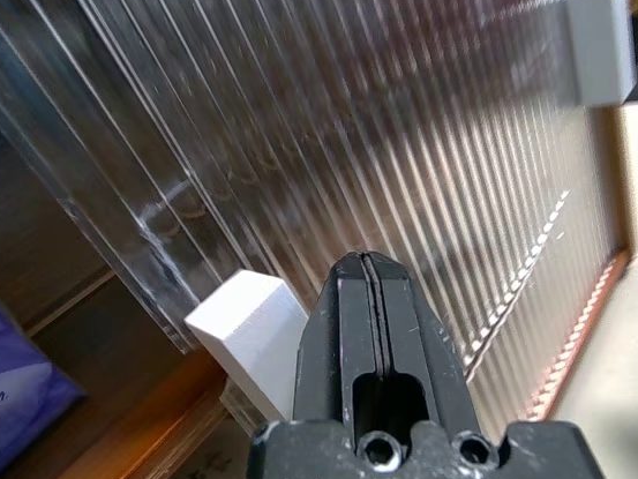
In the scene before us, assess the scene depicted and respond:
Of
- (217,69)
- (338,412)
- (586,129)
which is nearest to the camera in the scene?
(338,412)

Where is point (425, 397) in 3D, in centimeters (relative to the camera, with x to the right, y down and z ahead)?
(1.6, 2.4, 6.6)

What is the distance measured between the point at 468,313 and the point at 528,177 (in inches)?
2.69

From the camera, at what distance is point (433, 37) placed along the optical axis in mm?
151

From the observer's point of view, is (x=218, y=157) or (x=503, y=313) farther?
(x=503, y=313)

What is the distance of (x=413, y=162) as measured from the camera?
14.9 cm

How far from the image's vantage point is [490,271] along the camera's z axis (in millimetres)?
181

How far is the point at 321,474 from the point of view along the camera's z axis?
2.17 inches

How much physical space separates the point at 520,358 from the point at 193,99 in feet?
0.58

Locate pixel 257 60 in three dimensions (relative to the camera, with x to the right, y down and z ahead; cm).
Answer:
(-1.5, -4.4, 11.0)

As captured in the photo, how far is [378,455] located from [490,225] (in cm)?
13.5

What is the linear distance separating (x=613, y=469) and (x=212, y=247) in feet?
0.71

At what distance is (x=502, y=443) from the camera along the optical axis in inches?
2.41

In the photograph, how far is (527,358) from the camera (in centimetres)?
20.9

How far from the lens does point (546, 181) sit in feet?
0.66

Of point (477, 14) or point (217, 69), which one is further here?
point (477, 14)

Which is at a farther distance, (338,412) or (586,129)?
(586,129)

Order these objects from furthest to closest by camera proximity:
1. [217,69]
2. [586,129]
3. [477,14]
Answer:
[586,129] > [477,14] > [217,69]

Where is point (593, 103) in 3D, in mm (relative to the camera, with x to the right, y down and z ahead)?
(150, -75, 240)

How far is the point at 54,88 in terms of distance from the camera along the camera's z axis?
0.279 ft

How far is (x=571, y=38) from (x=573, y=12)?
0.041 feet

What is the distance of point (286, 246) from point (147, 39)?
2.25 inches

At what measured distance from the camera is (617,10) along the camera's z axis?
0.709 feet
